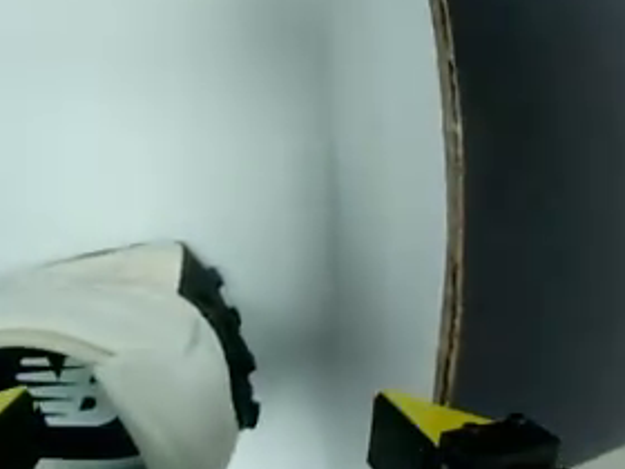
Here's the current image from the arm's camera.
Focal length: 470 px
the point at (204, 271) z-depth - 199mm.
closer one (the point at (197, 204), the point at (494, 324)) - The point at (197, 204).
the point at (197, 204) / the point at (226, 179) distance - 17mm.
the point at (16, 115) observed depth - 179mm.
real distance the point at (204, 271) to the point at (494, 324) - 158mm.
